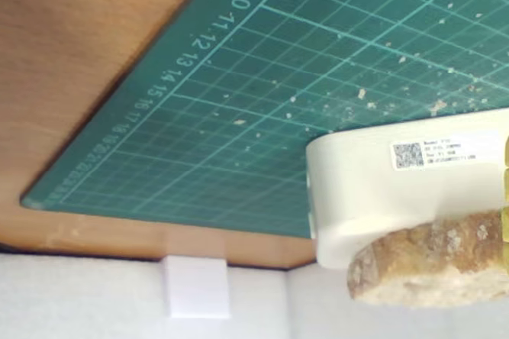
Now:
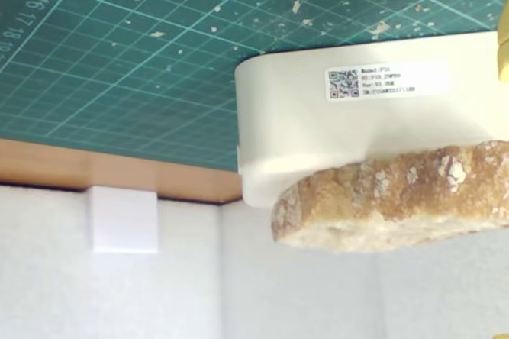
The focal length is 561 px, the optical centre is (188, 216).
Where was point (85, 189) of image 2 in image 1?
[160, 259]
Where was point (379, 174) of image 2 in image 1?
[451, 232]
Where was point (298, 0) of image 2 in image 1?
[363, 88]
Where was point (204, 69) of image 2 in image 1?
[278, 148]
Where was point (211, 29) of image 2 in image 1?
[287, 115]
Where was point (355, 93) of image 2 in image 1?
[419, 162]
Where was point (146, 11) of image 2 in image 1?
[232, 104]
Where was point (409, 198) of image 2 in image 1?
[481, 252]
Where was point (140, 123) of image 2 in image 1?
[217, 196]
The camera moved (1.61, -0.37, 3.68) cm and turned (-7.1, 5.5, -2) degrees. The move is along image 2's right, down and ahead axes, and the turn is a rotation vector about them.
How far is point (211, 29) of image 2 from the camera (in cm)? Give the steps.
Match in image 1: (287, 115)
Lens distortion: small
Without the rotation = (287, 115) rotated by (7.1, -5.5, 2) degrees = (239, 46)
Disparity in x = 239 - 211 = 28 px
Pixels from centre = 239 - 188 = 51 px
Depth = (focal length × move right - pixels from centre × move ahead) / disparity = (561 × 1.61 - 51 × 3.68) / 28 = (903.21 - 187.68) / 28 = 715.53 / 28 = 25.6 cm
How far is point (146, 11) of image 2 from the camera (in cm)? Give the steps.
Match in image 1: (232, 104)
Lens distortion: small
Without the rotation = (232, 104) rotated by (7.1, -5.5, 2) degrees = (184, 31)
Disparity in x = 184 - 146 = 38 px
Pixels from centre = 184 - 188 = -4 px
Depth = (focal length × move right - pixels from centre × move ahead) / disparity = (561 × 1.61 - (-4) × 3.68) / 38 = (903.21 - (-14.72)) / 38 = 917.93 / 38 = 24.2 cm
